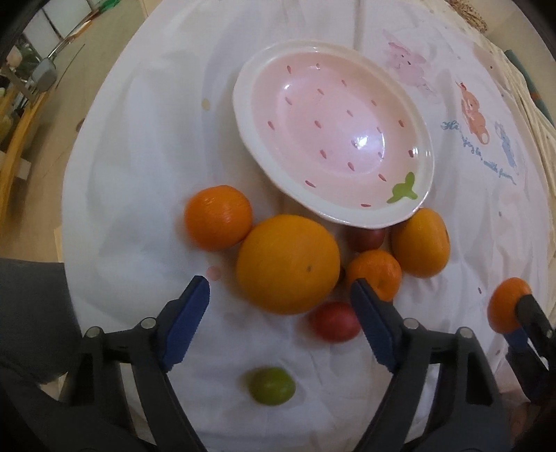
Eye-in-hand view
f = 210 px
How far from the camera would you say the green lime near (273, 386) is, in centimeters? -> Close to 11.2 cm.
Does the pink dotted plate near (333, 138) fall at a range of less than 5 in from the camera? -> Nope
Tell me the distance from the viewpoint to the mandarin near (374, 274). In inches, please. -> Depth: 5.3 in.
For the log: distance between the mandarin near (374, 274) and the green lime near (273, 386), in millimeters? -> About 104 mm.
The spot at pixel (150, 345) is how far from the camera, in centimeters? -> Looks like 5.5 cm.
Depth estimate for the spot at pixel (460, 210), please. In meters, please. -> I'd say 0.191 m.
